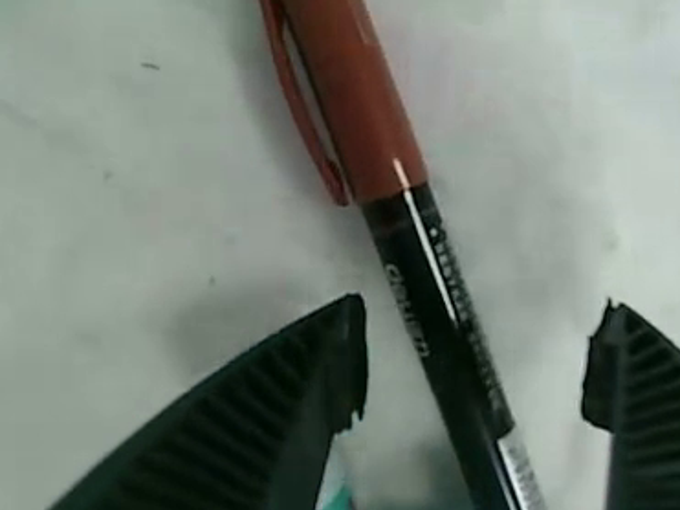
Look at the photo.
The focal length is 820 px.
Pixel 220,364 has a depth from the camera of 13.7 cm.
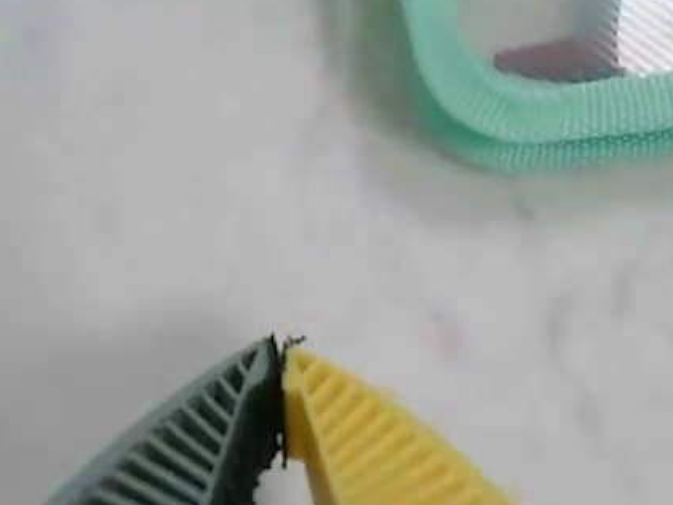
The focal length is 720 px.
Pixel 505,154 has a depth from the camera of 15.8 cm.
